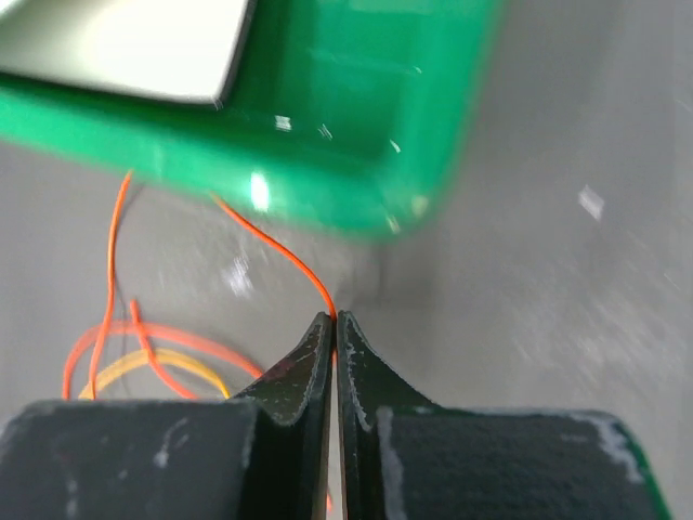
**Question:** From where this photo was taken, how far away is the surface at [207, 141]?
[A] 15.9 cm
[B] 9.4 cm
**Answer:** [B] 9.4 cm

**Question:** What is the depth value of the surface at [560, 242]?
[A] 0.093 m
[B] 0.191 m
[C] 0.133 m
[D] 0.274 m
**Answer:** [C] 0.133 m

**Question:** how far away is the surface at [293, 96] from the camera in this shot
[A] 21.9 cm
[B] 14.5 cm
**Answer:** [B] 14.5 cm

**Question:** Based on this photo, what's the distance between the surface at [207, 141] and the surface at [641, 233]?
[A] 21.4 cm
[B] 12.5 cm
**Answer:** [B] 12.5 cm

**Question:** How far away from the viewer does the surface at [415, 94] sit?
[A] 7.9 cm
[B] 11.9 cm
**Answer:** [A] 7.9 cm

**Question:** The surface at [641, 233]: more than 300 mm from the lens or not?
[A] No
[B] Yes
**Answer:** [A] No

